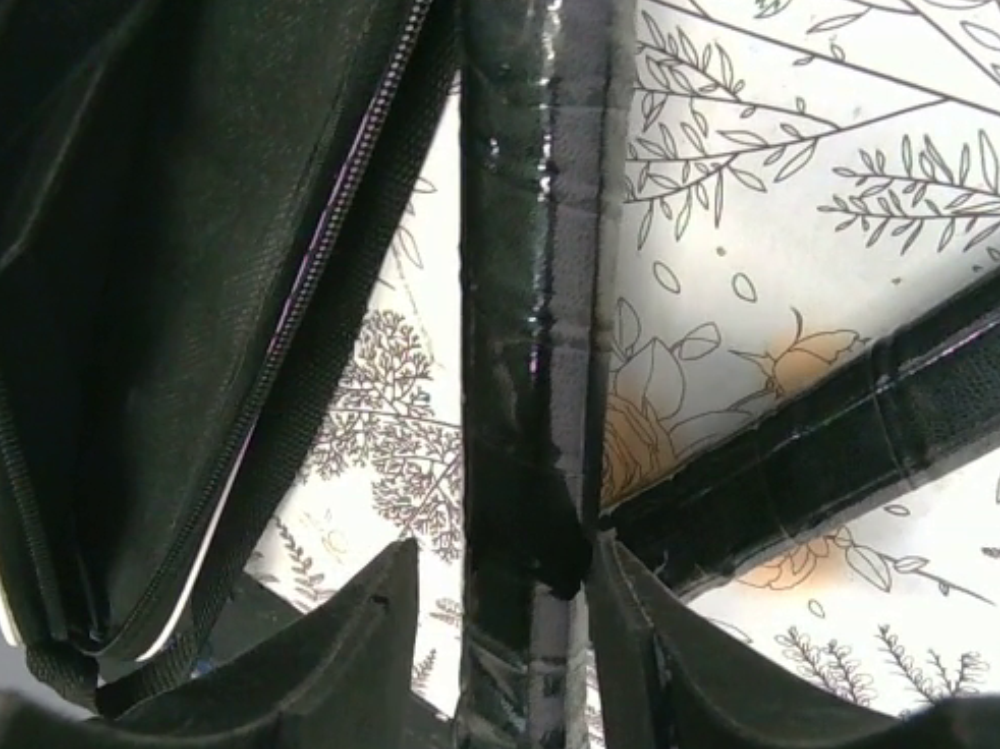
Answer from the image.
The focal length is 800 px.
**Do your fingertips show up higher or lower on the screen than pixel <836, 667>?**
The fingertips are higher in the frame.

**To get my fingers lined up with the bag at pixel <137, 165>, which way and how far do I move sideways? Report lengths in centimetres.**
Something like 8.4 centimetres to the left.

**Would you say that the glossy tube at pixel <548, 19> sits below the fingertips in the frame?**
No.

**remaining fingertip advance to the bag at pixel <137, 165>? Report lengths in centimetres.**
Roughly 8.4 centimetres ahead of the tips.

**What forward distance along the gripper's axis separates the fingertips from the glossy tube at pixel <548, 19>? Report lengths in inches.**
1.4 inches along the approach axis.

